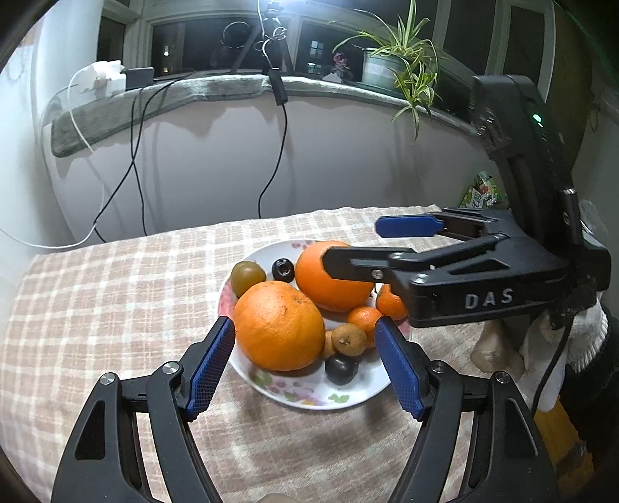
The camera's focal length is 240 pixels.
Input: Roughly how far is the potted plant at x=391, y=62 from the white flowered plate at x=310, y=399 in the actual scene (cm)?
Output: 61.4 centimetres
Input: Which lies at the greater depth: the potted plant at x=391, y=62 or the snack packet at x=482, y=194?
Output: the snack packet
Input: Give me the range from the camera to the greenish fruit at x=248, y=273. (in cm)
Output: 19.8 centimetres
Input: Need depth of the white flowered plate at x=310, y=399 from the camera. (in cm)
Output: 14.9 centimetres
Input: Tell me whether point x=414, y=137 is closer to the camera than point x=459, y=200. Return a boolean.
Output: true
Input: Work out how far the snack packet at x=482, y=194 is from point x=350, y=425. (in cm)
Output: 82.6 centimetres
